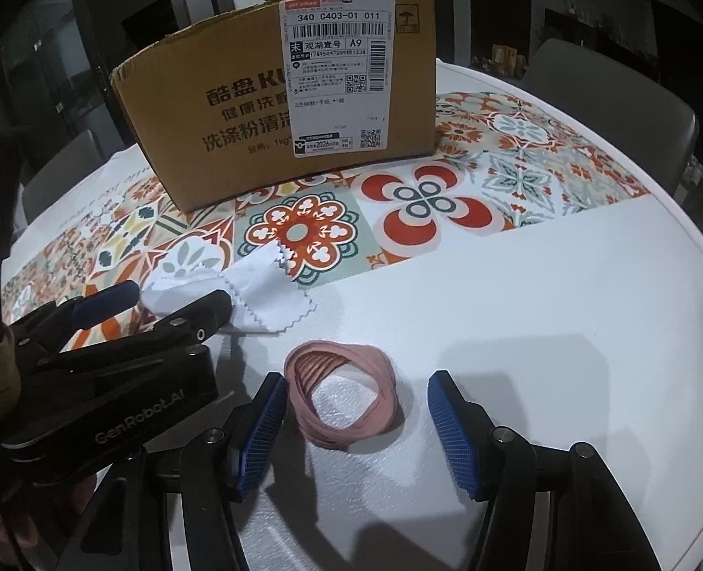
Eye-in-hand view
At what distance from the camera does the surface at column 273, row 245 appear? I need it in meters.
0.177
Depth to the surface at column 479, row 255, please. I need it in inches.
6.3
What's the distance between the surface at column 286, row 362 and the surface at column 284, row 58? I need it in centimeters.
18.5
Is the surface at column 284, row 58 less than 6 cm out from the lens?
no
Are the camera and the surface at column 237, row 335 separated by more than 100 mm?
yes
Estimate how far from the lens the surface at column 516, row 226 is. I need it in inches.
6.8
